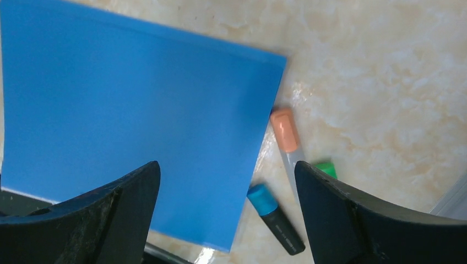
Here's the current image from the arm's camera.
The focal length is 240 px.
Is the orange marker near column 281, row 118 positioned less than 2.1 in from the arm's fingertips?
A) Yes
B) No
B)
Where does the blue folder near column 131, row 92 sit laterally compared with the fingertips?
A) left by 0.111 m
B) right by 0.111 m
A)
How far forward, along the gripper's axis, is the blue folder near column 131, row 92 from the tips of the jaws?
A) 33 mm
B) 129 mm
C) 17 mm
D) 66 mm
B)
